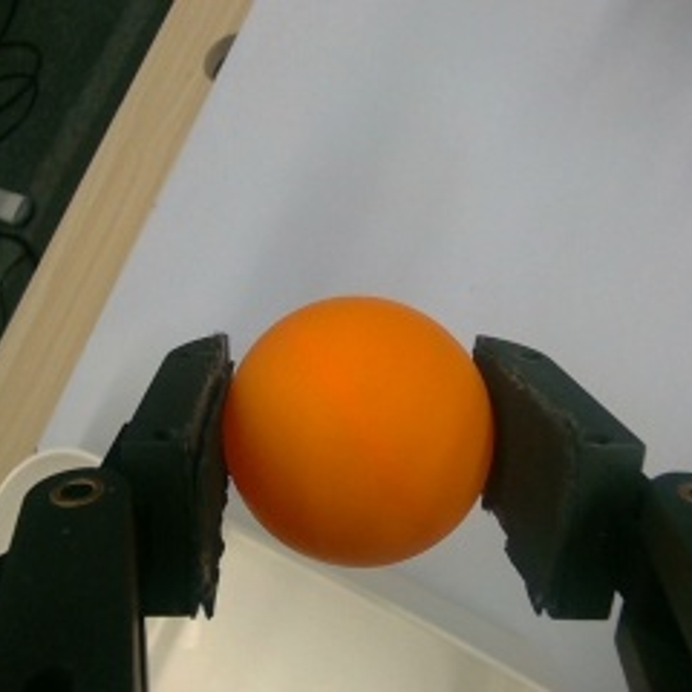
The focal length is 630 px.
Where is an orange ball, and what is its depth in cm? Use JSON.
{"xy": [358, 410], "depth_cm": 8.3}
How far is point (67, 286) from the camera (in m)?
0.496
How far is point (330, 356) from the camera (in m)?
0.088
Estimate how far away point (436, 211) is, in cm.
40.0
